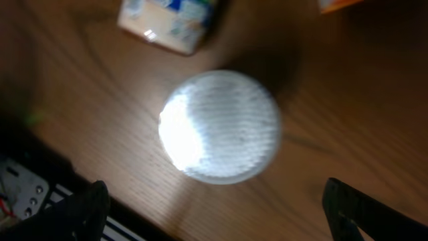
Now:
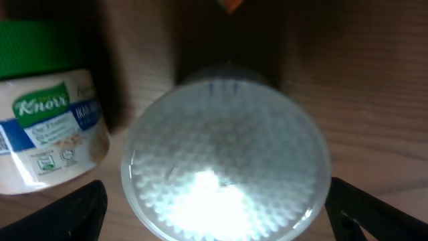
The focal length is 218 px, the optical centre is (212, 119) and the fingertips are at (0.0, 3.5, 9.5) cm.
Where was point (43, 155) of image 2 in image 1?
[177, 23]
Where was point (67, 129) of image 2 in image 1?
[197, 18]
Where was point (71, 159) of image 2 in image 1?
[186, 38]
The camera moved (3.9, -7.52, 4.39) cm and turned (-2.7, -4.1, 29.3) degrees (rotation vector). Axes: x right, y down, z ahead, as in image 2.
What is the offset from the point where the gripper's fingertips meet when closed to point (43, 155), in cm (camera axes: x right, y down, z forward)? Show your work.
Match in image 1: (177, 23)
Lens distortion: small
Without the rotation = (177, 23) rotated by (2.7, 4.1, -29.3) degrees = (147, 38)
Shift in y = 38 − 155 = -117 px
Pixels from centre = 38 − 119 = -81 px
Depth = (focal length × move down − pixels from centre × move ahead) ÷ shift = (218 × (-7.52) − (-81) × 4.39) ÷ (-117) = (-1639.36 − (-355.59)) ÷ (-117) = -1283.77 ÷ (-117) = 11.0 cm
Right of the camera = (x − centre x) × depth ÷ focal length = (43 − 212) × 11.0 ÷ 218 = -8.5 cm
Down from the camera = (y − centre y) × depth ÷ focal length = (155 − 119) × 11.0 ÷ 218 = 1.8 cm
Offset = (right, down, depth) − fingertips = (-8.5, 1.8, 11.0) − (0.0, 3.5, 9.5) = (-8.5, -1.7, 1.5) cm
Would the fingertips close on that exact spot? no
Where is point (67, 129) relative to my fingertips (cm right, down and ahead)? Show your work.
Match in image 1: (197, 18)
Lens distortion: small
Without the rotation = (197, 18) rotated by (2.7, 4.1, -29.3) degrees = (161, 24)
Shift in y = 24 − 129 = -105 px
Pixels from centre = 24 − 119 = -95 px
Depth = (focal length × move down − pixels from centre × move ahead) ÷ shift = (218 × (-7.52) − (-95) × 4.39) ÷ (-105) = (-1639.36 − (-417.05)) ÷ (-105) = -1222.31 ÷ (-105) = 11.6 cm
Right of the camera = (x − centre x) × depth ÷ focal length = (67 − 212) × 11.6 ÷ 218 = -7.7 cm
Down from the camera = (y − centre y) × depth ÷ focal length = (129 − 119) × 11.6 ÷ 218 = 0.5 cm
Offset = (right, down, depth) − fingertips = (-7.7, 0.5, 11.6) − (0.0, 3.5, 9.5) = (-7.7, -3.0, 2.1) cm
Would the fingertips close on that exact spot? no
